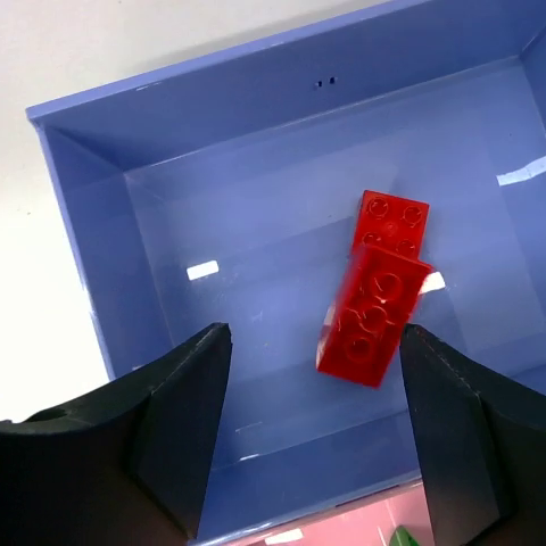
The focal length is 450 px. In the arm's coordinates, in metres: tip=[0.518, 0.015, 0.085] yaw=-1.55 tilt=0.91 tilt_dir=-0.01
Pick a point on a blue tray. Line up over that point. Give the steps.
Blue tray: at (212, 175)
Going straight down, the gripper lands at: (311, 321)
Error right in the picture ≈ -0.049 m
Error up in the picture ≈ 0.073 m
Picture right, in the arm's axes = (cos(yaw), sin(yaw)) = (cos(-1.55), sin(-1.55)) = (0.021, -1.000)
Picture up, in the arm's axes = (-sin(yaw), cos(yaw)) = (1.000, 0.021)
Move = error right * picture right + error up * picture up = -0.049 * (0.021, -1.000) + 0.073 * (1.000, 0.021) = (0.072, 0.051) m
New position = tip + move = (0.518, 0.015) + (0.072, 0.051) = (0.590, 0.066) m
Length of the move = sqrt(0.072^2 + 0.051^2) = 0.088 m
Lined up before the move (within 0.02 m)? 0.088 >= 0.02, so no
